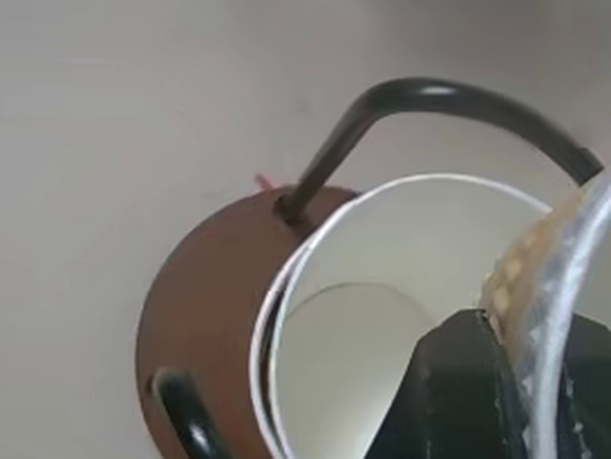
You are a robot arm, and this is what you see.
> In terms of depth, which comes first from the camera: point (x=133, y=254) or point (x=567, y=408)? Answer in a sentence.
Of point (x=133, y=254) and point (x=567, y=408), the camera is closer to point (x=567, y=408).
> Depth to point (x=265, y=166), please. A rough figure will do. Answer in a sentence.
The z-distance from the camera to point (x=265, y=166) is 288 mm.
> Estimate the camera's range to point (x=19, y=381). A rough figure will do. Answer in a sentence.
The camera's distance to point (x=19, y=381) comes out to 266 mm.
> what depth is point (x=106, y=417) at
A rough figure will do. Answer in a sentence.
Measured from the camera, point (x=106, y=417) is 267 mm away.
